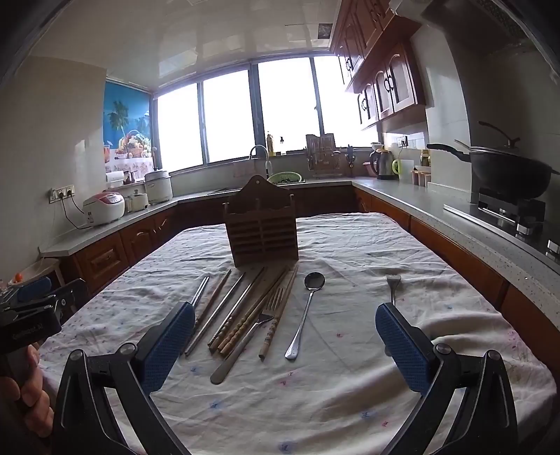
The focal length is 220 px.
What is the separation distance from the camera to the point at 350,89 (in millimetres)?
1624

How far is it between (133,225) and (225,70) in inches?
79.11

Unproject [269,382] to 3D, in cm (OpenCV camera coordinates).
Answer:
(-1.5, 14.5, 18.5)

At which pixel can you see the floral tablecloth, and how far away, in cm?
(314, 402), 15.5 cm

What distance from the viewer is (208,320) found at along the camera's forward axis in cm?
28.7

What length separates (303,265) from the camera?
433 mm

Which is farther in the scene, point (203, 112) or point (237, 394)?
point (203, 112)

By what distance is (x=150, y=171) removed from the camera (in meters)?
2.14

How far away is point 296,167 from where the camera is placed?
2004 millimetres

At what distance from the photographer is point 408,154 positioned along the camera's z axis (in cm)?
148.2

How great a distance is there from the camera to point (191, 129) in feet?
7.05

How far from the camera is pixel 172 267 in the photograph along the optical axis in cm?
48.3

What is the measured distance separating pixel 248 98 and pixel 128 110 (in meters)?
1.40

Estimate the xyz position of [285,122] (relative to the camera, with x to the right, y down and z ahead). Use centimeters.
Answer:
(0.6, -126.1, 207.0)

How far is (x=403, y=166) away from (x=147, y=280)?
1511mm

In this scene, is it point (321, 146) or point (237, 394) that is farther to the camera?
point (321, 146)

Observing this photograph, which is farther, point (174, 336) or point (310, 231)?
point (310, 231)

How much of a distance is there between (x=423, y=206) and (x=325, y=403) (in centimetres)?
67.2
